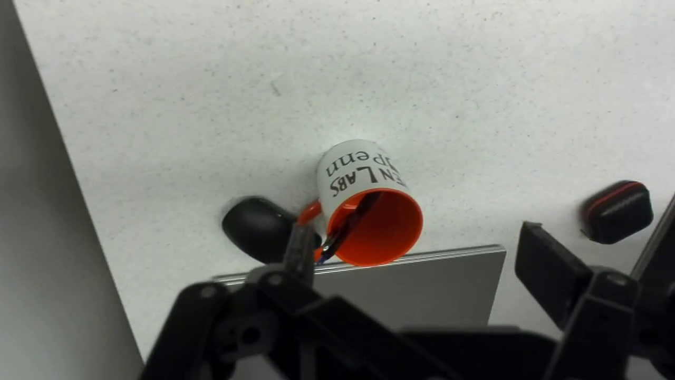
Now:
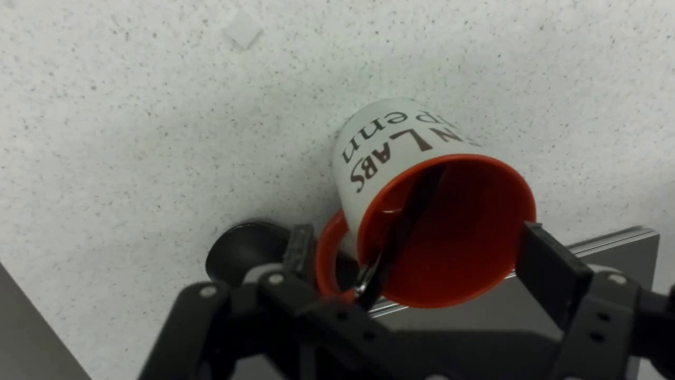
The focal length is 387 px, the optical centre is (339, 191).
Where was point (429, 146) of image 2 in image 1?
[376, 181]
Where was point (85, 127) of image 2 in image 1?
[168, 120]
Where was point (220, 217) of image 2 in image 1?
[238, 190]
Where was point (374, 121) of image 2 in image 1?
[349, 154]
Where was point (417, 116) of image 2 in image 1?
[374, 158]
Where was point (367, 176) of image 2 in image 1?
[340, 189]
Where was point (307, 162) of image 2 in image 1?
[302, 167]
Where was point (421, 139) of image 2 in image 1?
[373, 175]
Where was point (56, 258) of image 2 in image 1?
[121, 197]
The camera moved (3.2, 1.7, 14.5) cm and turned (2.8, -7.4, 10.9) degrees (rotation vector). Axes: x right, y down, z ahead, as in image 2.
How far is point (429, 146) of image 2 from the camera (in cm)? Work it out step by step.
In image 1: (376, 181)
Lens distortion: small
With the camera's turn undone = (376, 181) rotated by (-2.8, 7.4, -10.9) degrees = (426, 188)
Disparity in y = 188 − 146 = 42 px
Pixels from centre = 188 − 191 = -3 px
Depth = (focal length × move down − pixels from centre × move ahead) ÷ disparity = (387 × 1.7 − (-3) × 14.5) ÷ 42 = (657.9 − (-43.5)) ÷ 42 = 701.4 ÷ 42 = 16.7 cm
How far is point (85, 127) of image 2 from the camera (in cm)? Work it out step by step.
In image 1: (168, 120)
Lens distortion: small
With the camera's turn undone = (168, 120) rotated by (-2.8, 7.4, -10.9) degrees = (217, 169)
Disparity in x = 217 − 85 = 132 px
Pixels from centre = 217 − 339 = -122 px
Depth = (focal length × move right − pixels from centre × move ahead) ÷ disparity = (387 × 3.2 − (-122) × 14.5) ÷ 132 = (1238.4 − (-1769)) ÷ 132 = 3007.4 ÷ 132 = 22.8 cm
